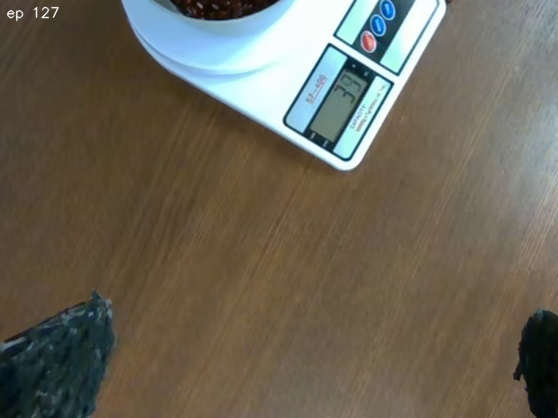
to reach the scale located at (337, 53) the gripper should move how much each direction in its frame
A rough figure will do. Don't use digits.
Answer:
right by one centimetre; up by one centimetre; forward by twenty-five centimetres
